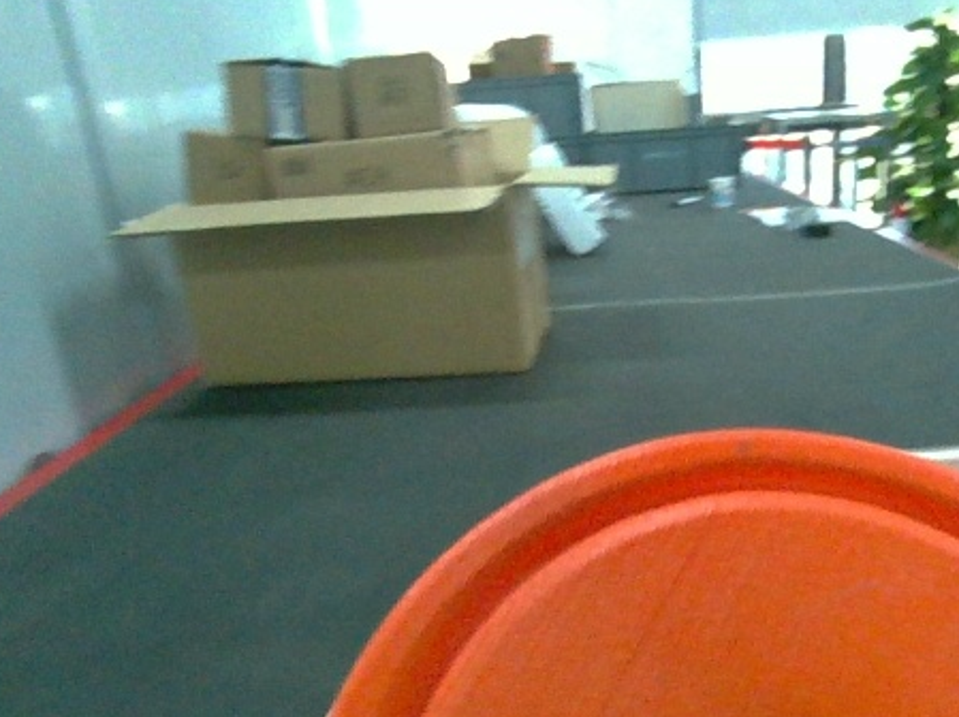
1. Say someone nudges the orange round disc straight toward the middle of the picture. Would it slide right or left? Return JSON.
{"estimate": "left"}
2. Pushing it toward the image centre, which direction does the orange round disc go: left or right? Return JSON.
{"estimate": "left"}
